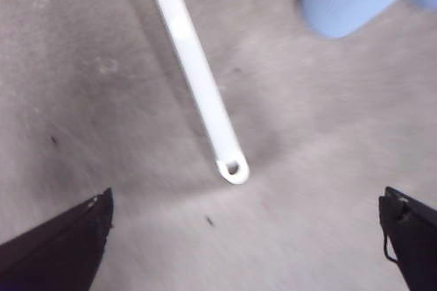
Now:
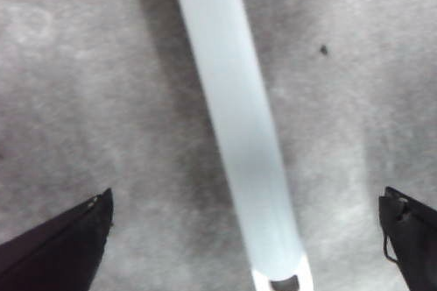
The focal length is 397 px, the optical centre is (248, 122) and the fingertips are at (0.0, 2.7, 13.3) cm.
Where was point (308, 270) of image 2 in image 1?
[244, 159]
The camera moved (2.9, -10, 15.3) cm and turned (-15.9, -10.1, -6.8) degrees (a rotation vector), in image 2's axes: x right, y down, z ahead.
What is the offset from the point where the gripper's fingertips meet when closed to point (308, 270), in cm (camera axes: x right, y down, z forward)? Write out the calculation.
In image 1: (244, 159)
Lens distortion: small
Without the rotation = (244, 159) rotated by (15.9, 10.1, 6.8) degrees = (318, 51)
Parallax in y = 51 - 270 = -219 px
Pixels from centre = 51 - 122 = -71 px
Depth = (focal length · move down - pixels from centre · move ahead) / parallax = (397 · (-10) - (-71) · 15.3) / (-219) = (-3970 - (-1086.3)) / (-219) = -2883.7 / (-219) = 13.2 cm
Right of the camera = (x - centre x) · depth / focal length = (308 - 248) · 13.2 / 397 = 2.0 cm
Down from the camera = (y - centre y) · depth / focal length = (270 - 122) · 13.2 / 397 = 4.9 cm
From the fingertips = (right, down, depth) - fingertips = (2.0, 4.9, 13.2) - (0.0, 2.7, 13.3) = (2.0, 2.2, -0.1) cm
Would closing now pinch that exact spot? no
